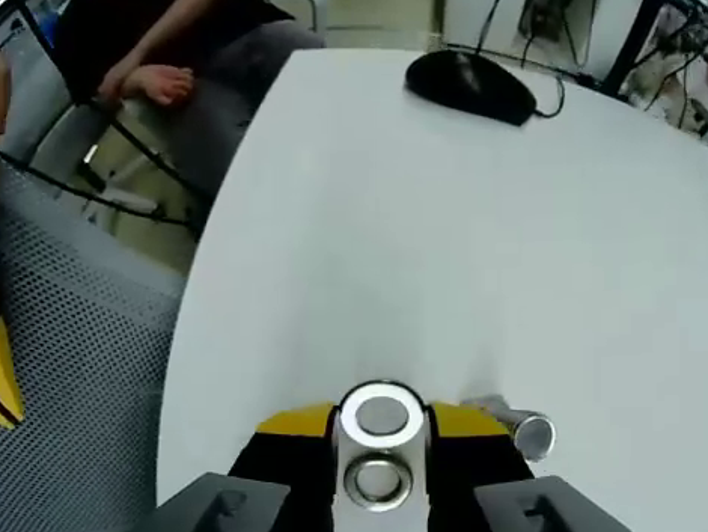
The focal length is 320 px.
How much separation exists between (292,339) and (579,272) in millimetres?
187

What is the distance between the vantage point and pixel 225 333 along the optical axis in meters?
0.18

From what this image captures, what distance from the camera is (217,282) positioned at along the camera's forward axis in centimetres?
19.2

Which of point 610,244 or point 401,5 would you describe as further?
point 401,5

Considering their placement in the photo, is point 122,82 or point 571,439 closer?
point 571,439

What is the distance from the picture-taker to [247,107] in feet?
1.99

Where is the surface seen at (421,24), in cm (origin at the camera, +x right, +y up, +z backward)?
(44.7, 169.3, -173.4)

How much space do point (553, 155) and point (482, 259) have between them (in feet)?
0.40

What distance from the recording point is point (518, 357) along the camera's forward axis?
15.9 cm

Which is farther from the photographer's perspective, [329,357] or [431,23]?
[431,23]

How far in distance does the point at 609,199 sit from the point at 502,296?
13.9 cm

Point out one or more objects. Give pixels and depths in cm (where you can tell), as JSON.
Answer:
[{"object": "washer", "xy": [380, 416]}, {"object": "black mouse", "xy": [469, 83], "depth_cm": 22.1}, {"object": "small metal cylinder", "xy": [526, 431], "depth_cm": 8.6}]

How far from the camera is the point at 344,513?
0.14 meters

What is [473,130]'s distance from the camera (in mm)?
224

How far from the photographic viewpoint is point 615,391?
0.14m

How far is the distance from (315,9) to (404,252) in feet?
2.95

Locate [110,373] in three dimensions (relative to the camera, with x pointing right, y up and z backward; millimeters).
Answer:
(-153, -66, -148)

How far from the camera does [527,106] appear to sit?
0.22 meters
